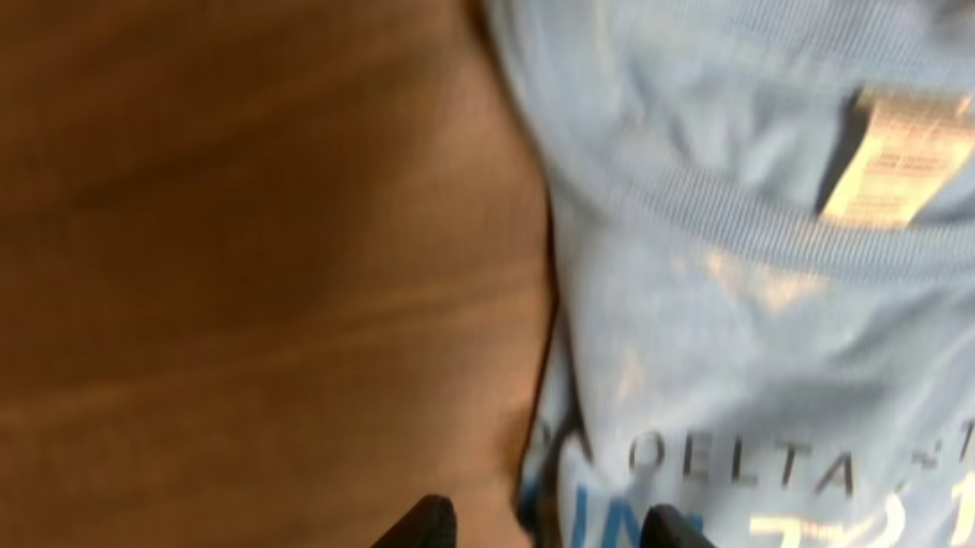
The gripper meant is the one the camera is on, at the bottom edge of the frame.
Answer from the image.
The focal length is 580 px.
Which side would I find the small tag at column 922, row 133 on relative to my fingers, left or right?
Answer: right
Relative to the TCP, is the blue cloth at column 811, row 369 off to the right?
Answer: Yes.
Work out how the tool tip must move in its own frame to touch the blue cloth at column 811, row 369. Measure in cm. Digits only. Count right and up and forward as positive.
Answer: [8.1, -2.1, 8.5]
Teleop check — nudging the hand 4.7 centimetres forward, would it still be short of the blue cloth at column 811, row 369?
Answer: Yes.
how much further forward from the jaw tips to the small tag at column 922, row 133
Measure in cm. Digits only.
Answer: 7.6
